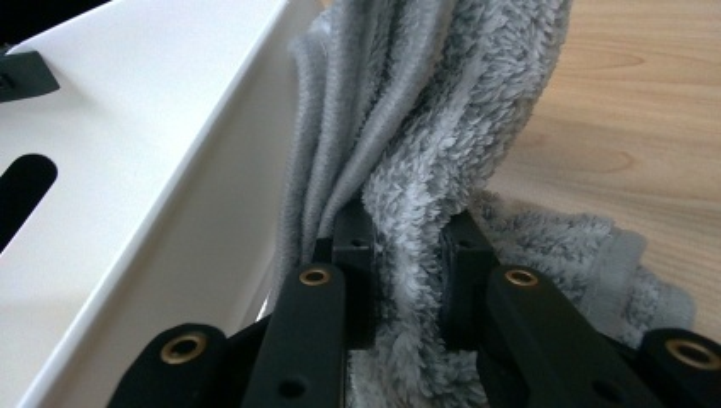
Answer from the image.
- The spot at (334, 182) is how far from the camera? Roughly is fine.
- ~0.09 meters.
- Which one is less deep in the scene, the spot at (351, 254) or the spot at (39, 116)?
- The spot at (351, 254).
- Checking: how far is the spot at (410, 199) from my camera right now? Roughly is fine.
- ~0.09 meters.
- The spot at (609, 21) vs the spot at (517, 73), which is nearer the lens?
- The spot at (517, 73).
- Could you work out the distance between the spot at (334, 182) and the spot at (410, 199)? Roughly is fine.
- ~0.02 meters.
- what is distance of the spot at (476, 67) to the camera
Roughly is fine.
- ~0.08 meters.
